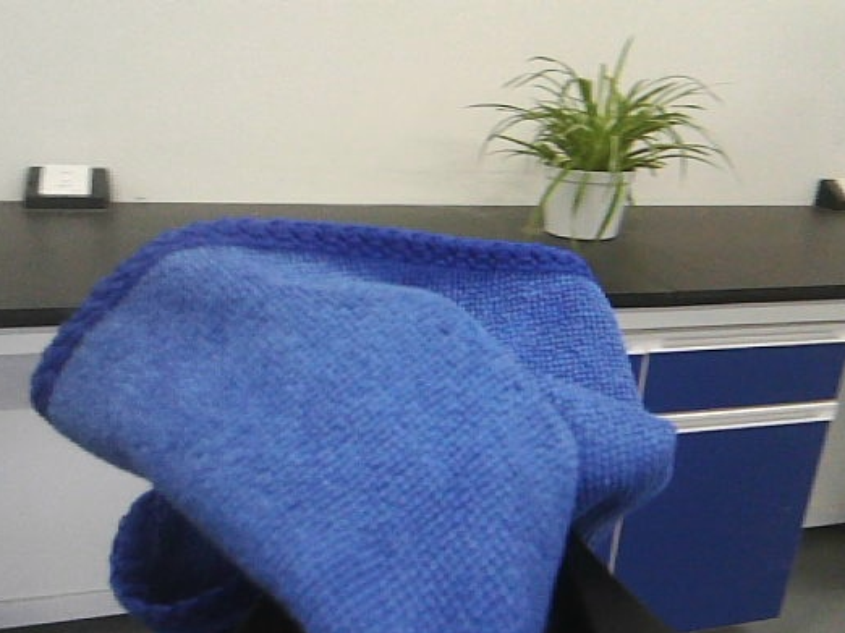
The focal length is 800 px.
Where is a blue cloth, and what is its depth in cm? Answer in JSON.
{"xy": [348, 484], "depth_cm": 9.2}
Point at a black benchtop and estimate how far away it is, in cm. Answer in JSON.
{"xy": [755, 251], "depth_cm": 152.8}
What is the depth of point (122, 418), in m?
0.105
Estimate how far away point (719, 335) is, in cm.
132.1
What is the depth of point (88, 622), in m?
1.609
